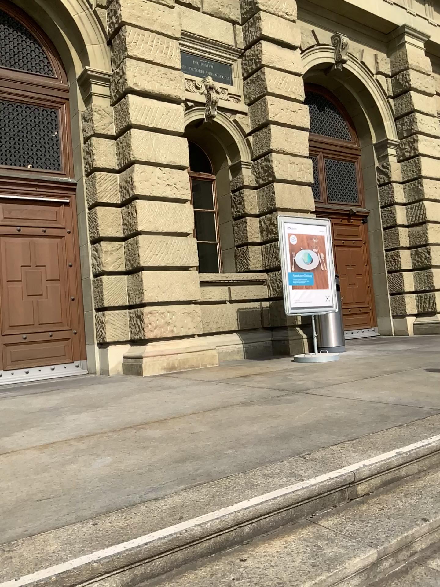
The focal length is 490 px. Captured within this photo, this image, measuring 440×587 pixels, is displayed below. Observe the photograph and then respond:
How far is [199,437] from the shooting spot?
2826 mm

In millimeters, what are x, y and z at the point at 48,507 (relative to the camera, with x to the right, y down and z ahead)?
(-676, 868, 1933)

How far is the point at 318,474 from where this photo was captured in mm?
2076

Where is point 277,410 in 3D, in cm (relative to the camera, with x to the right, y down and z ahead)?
(41, 87, 343)

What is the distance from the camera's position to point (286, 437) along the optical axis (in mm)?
2697

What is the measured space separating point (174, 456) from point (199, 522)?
0.82m

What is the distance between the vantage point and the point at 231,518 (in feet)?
5.71

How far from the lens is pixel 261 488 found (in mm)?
1962

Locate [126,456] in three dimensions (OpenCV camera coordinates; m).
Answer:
(-0.49, 0.88, 2.55)

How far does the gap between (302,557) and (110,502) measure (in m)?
0.77

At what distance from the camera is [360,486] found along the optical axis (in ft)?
7.20

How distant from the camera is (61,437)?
10.3 ft

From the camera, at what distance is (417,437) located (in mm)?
2439

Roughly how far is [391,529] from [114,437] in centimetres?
173

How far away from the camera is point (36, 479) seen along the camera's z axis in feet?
7.54
